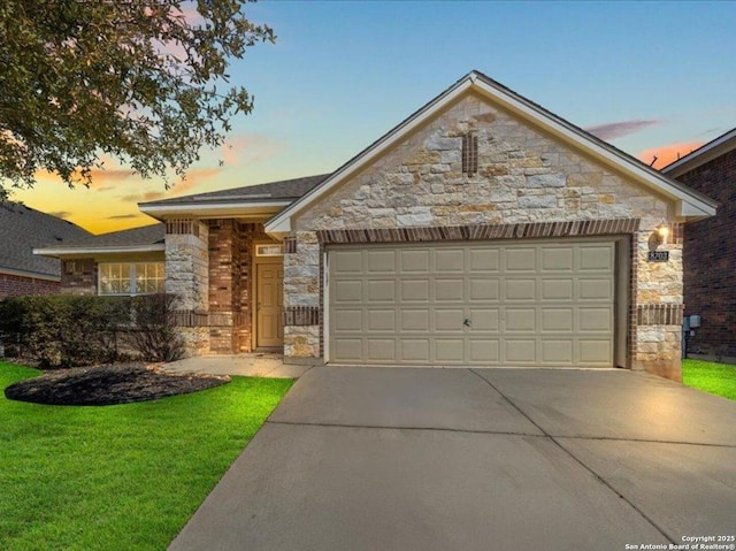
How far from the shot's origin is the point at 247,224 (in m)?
10.9

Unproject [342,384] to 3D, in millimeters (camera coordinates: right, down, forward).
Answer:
(-464, 1961, 6648)

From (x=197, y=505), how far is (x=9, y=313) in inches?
394

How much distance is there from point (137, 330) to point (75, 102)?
18.3 ft

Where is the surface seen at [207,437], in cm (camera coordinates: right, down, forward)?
(-187, 189, 431)

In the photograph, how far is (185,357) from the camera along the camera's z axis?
960 cm

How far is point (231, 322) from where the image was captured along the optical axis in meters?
10.3

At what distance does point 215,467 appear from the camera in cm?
360

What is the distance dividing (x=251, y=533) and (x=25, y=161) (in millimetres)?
8500

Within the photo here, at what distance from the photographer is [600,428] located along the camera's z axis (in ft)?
15.4

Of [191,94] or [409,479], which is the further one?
[191,94]

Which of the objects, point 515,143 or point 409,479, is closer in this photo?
point 409,479

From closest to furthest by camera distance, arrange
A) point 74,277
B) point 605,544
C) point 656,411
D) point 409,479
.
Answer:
1. point 605,544
2. point 409,479
3. point 656,411
4. point 74,277

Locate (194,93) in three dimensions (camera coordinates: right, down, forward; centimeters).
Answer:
(-307, -322, 657)

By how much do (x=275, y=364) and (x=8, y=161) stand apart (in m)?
6.17

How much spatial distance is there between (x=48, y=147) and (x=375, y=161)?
632 cm

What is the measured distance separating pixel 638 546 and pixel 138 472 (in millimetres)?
4117

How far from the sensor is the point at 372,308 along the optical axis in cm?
836

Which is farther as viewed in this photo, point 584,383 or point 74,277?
point 74,277

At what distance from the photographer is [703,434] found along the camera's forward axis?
4555 millimetres

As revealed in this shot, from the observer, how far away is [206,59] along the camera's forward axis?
5.99m

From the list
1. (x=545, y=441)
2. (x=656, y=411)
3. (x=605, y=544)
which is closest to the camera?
(x=605, y=544)

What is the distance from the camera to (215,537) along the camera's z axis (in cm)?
263
